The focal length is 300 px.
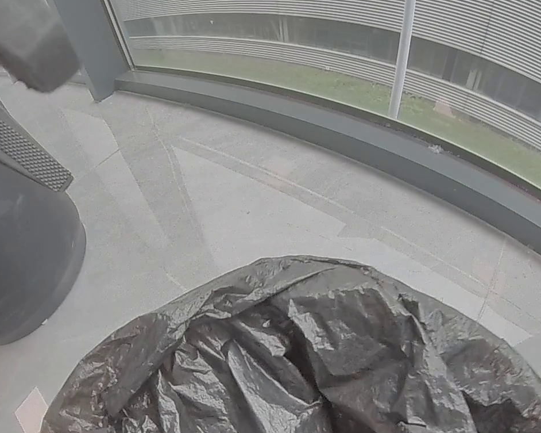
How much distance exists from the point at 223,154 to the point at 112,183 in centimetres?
23.5

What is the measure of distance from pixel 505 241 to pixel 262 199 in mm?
394

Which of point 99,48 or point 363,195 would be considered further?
point 99,48

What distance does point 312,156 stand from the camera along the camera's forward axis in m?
0.554

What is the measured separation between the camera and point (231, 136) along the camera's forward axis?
2.056 ft

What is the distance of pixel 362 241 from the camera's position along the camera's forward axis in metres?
0.420

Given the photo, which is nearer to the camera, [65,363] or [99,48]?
[65,363]

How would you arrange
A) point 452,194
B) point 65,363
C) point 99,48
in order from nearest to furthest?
1. point 65,363
2. point 452,194
3. point 99,48

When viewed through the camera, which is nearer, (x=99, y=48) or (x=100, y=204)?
(x=100, y=204)

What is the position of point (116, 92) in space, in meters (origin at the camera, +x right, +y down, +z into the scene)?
(-0.498, -0.433, 0.913)

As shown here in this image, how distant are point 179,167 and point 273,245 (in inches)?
10.72

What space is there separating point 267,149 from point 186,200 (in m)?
0.185

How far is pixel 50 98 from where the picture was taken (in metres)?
1.055

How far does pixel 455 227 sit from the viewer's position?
1.399 feet

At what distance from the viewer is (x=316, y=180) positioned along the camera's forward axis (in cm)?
51.0

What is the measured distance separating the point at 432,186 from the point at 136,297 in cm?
48.9

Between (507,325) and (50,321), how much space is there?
2.194 feet

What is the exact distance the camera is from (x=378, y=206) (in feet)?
1.520

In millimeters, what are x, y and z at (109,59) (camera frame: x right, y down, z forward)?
(-490, -517, 838)

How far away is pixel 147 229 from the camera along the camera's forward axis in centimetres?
47.2

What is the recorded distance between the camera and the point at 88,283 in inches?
16.22

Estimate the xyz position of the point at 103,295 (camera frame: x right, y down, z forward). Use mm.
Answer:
(-250, 110, 394)

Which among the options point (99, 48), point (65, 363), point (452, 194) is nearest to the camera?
point (65, 363)
